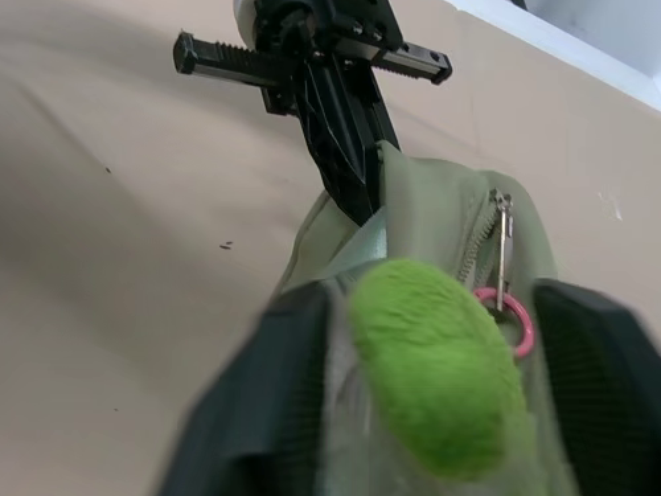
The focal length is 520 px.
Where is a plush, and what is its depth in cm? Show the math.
Position in the image: (435, 364)
Edges: (379, 264), (493, 468)
Apparent span = √((493 − 379)² + (468 − 264)²) = 234 px
True span ≈ 4.0 cm
Depth = focal length × true span ÷ apparent span = 520 × 4.0 ÷ 234 = 8.9 cm
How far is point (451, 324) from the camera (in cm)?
8.9
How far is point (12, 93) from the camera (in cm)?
30.2
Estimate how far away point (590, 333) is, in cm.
7.7
